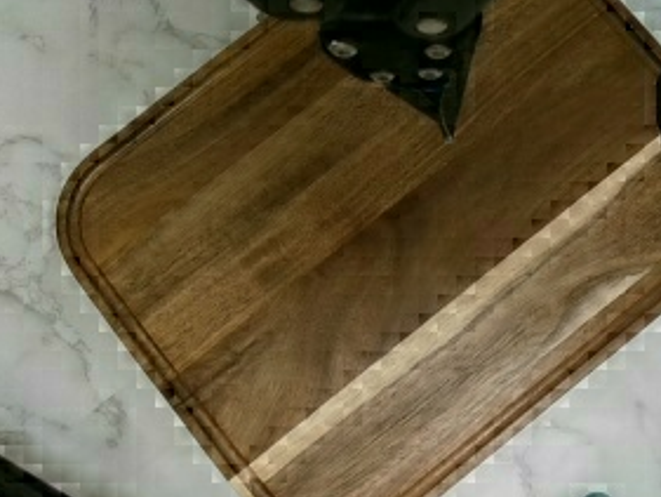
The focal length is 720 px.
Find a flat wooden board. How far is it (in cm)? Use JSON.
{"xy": [405, 286], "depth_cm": 46.8}
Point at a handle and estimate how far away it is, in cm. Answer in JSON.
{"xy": [17, 493], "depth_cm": 38.9}
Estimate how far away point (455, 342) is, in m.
0.464
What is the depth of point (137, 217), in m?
0.475
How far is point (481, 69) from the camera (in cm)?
48.7
